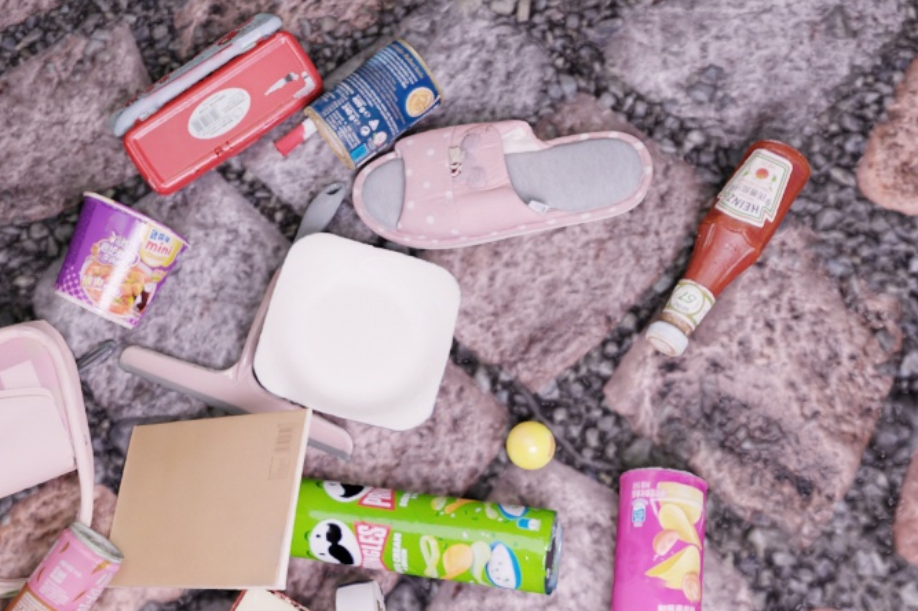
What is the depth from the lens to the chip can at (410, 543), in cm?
103.3
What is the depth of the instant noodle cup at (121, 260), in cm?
117.5
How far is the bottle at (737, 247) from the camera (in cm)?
107.3
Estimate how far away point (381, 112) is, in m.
1.156
